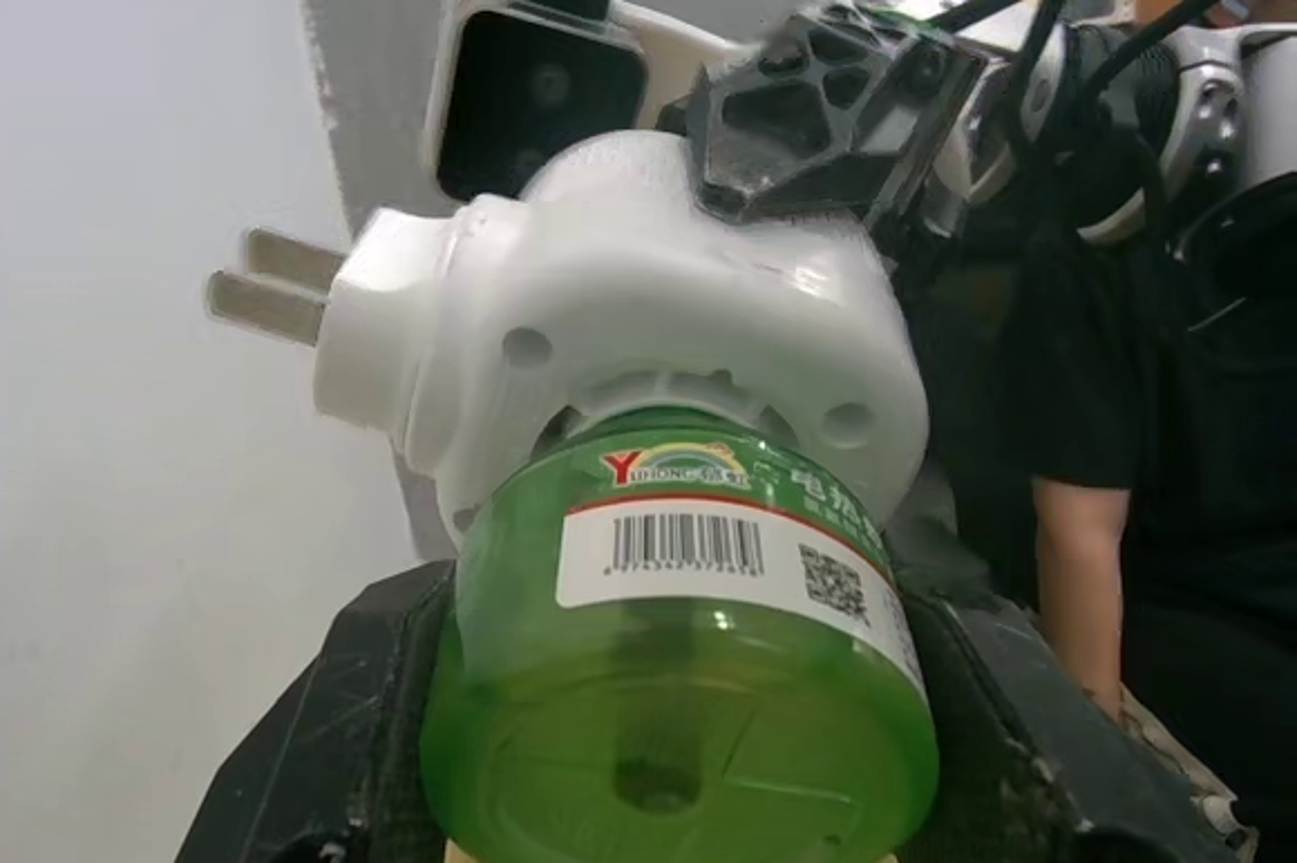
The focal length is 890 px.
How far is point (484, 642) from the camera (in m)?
0.069
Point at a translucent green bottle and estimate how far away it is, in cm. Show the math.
Pixel: (678, 723)
Endpoints: (439, 660), (915, 660)
Span in the image = 915 - 439 = 476 px
Actual span: about 3.8 cm
Depth = focal length * actual span / span in the image = 890 * 3.8 / 476 = 7.1 cm
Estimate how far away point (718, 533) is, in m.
0.069
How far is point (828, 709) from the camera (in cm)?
6.5
